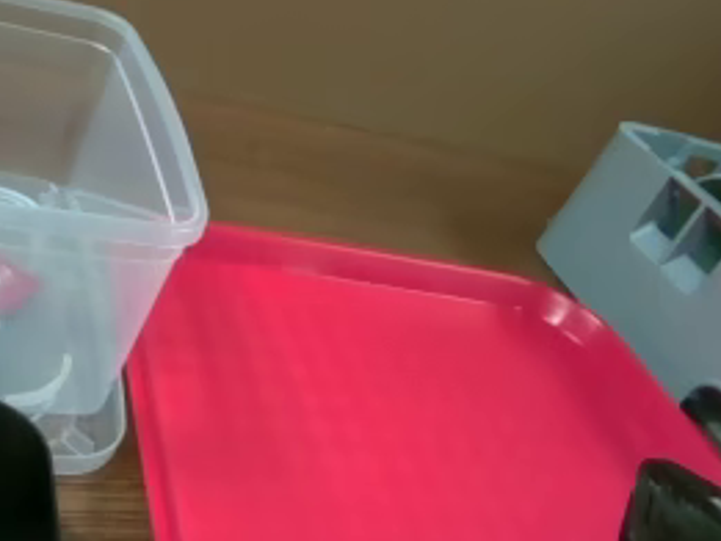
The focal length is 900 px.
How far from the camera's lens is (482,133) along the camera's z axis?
0.765m

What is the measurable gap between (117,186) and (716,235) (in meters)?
0.342

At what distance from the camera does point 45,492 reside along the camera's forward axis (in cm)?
26.3

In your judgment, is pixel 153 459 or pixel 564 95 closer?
pixel 153 459

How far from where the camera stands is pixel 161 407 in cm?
36.3

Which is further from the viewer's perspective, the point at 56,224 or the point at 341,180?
the point at 341,180

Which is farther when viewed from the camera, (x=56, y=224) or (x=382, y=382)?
(x=382, y=382)

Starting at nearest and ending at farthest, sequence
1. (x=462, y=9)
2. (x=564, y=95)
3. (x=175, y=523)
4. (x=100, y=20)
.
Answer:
(x=175, y=523), (x=100, y=20), (x=462, y=9), (x=564, y=95)

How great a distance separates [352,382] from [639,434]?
160 millimetres

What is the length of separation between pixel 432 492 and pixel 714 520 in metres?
0.312

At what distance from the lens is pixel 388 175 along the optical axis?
66.0 centimetres

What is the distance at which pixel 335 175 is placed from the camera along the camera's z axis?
625mm

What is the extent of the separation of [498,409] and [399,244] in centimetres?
14.6

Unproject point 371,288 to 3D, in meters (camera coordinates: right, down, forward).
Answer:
(0.004, 0.009, 0.510)

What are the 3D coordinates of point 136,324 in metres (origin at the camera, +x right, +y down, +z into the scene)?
(-0.077, 0.019, 0.305)

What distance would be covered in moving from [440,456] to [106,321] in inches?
7.01

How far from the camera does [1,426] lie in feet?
0.896

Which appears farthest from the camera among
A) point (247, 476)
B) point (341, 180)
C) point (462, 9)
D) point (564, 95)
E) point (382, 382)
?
point (564, 95)

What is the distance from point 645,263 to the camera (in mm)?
569

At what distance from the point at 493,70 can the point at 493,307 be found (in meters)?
0.257

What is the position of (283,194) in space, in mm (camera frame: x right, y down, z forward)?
(-50, -48, 564)

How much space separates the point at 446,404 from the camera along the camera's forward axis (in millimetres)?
449

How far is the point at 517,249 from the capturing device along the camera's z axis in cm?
63.8
